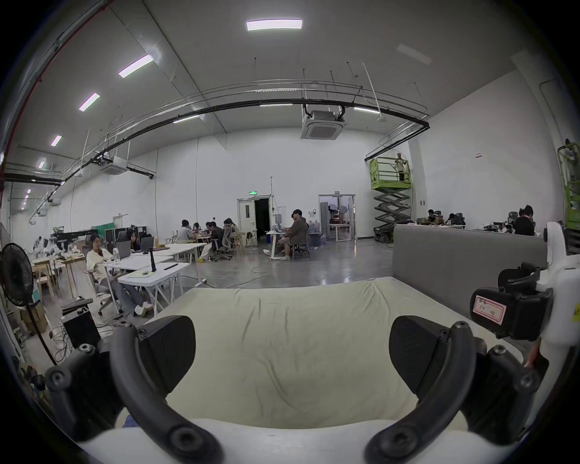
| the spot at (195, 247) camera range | 2.45 m |
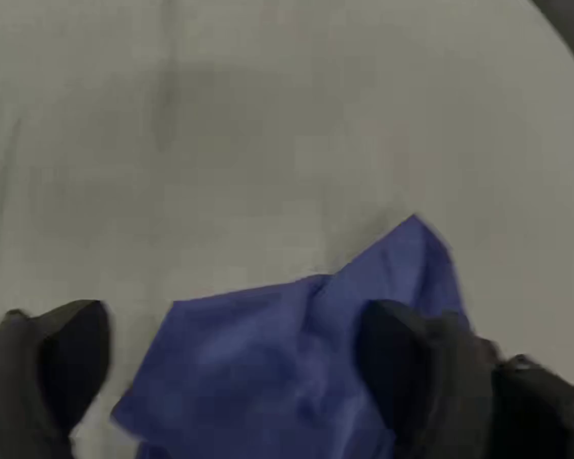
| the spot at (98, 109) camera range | 0.13 m |
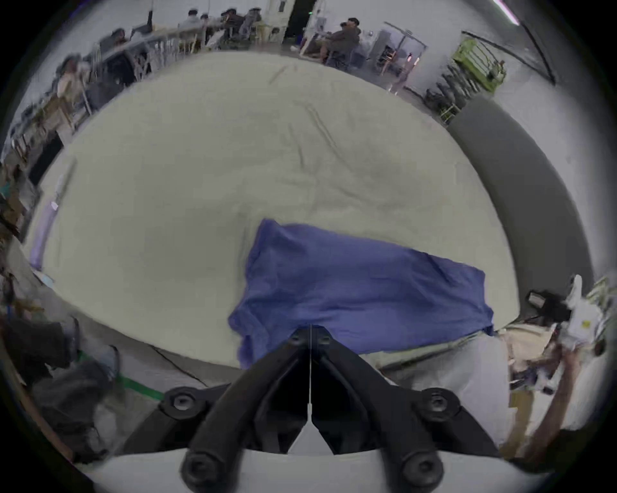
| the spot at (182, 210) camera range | 0.21 m |
